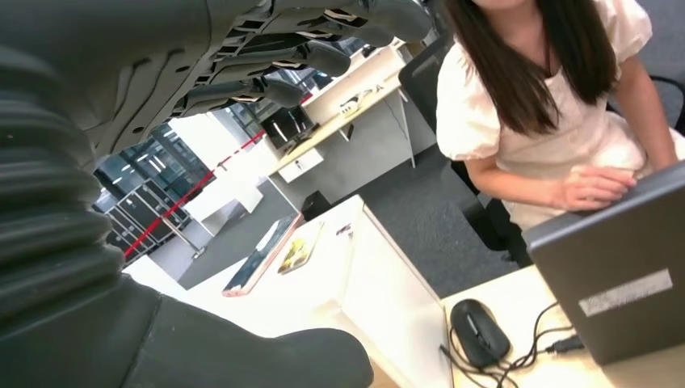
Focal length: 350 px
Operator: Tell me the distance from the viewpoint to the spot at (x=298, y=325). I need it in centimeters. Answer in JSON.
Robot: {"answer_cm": 34.6}
